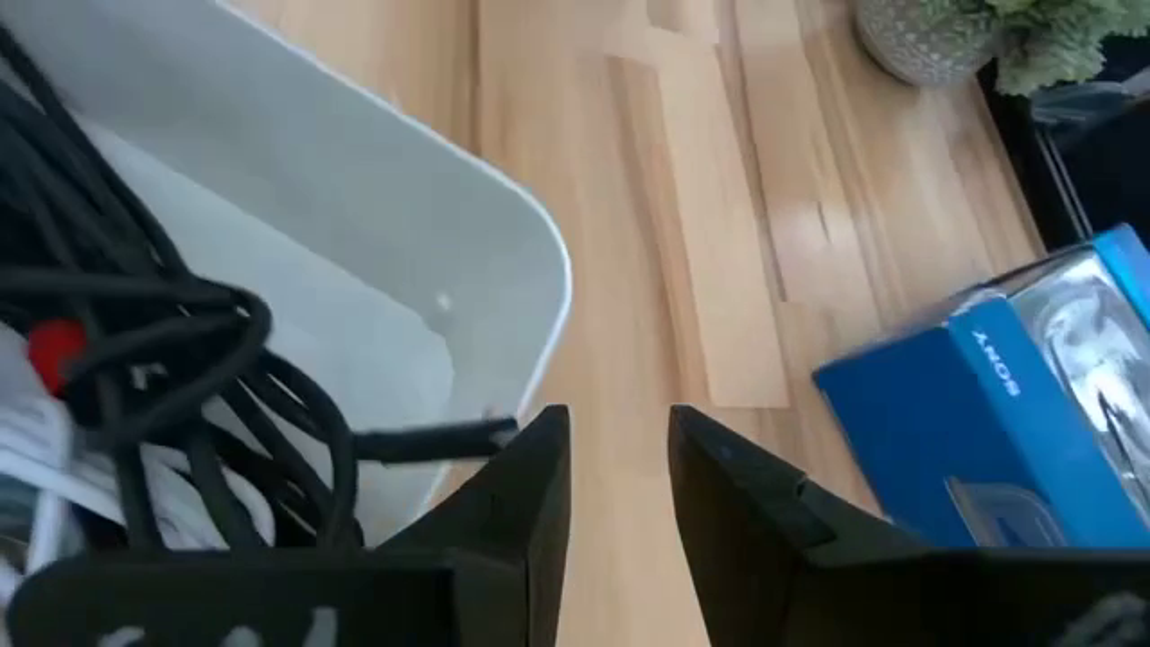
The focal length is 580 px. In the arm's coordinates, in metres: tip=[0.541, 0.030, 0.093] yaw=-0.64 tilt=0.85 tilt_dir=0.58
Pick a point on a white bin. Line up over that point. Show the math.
White bin: pixel (326, 207)
Going straight down, the gripper lands at: (497, 494)
Error right in the picture ≈ -0.066 m
Error up in the picture ≈ 0.077 m
Picture right, in the arm's axes = (cos(yaw), sin(yaw)) = (cos(-0.64), sin(-0.64)) = (0.802, -0.597)
Picture up, in the arm's axes = (-sin(yaw), cos(yaw)) = (0.597, 0.802)
Move = error right * picture right + error up * picture up = -0.066 * (0.802, -0.597) + 0.077 * (0.597, 0.802) = (-0.007, 0.101) m
Target = tip + move = (0.541, 0.030) + (-0.007, 0.101) = (0.534, 0.131) m
Distance to move = sqrt((-0.007)^2 + 0.101^2) = 0.101 m
Lined up before moving (within 0.02 m)? 0.101 >= 0.02, so no
